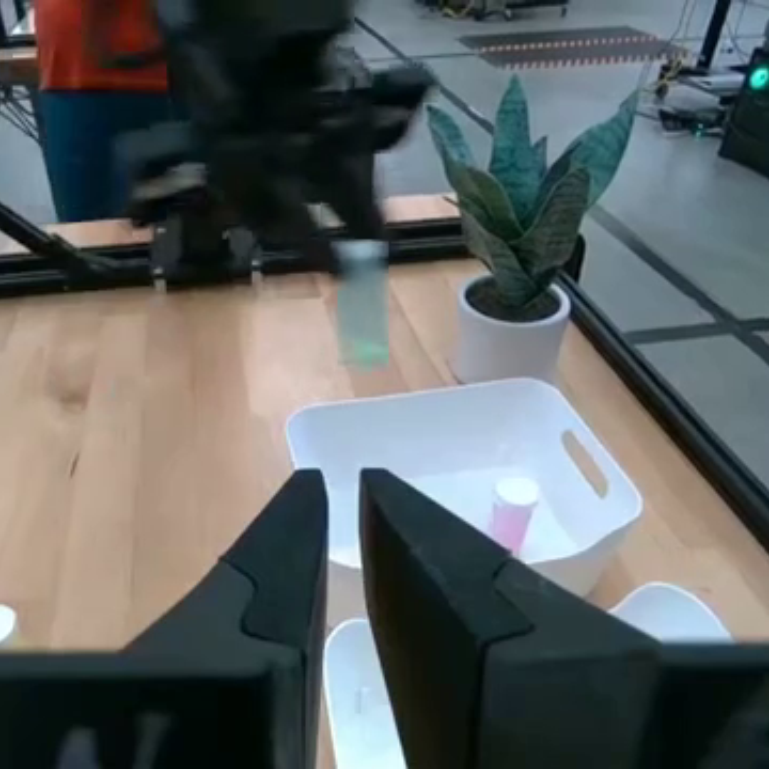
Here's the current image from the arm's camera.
the small pale green bottle seen at (364, 300) offset from fingertips along pointing direction: 25.1 cm
the pink bottle seen at (511, 513) offset from fingertips along pointing direction: 27.9 cm
the pink bottle seen at (511, 513) vertical alignment error from the tool axis, hand camera: down: 17.4 cm
